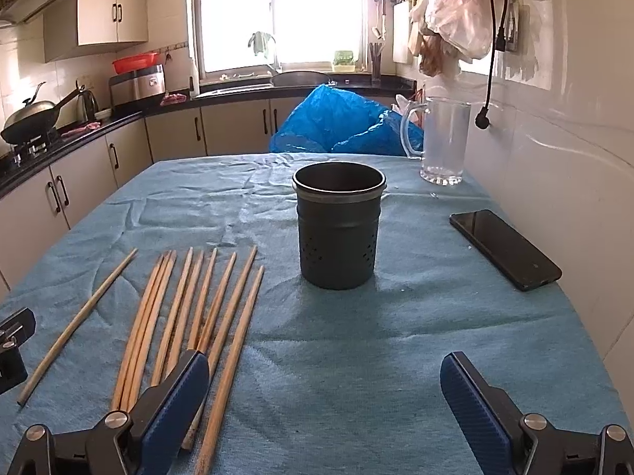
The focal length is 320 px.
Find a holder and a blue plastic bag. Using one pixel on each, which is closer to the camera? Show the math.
Holder: pixel (338, 228), depth ≈ 26.2 cm
Blue plastic bag: pixel (335, 118), depth ≈ 85.1 cm
Compare the depths: 26.2 < 85.1
Closer: holder
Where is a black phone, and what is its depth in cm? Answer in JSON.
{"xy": [504, 248], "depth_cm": 34.4}
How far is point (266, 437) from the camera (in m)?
0.18
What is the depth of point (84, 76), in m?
1.33
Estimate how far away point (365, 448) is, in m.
0.17
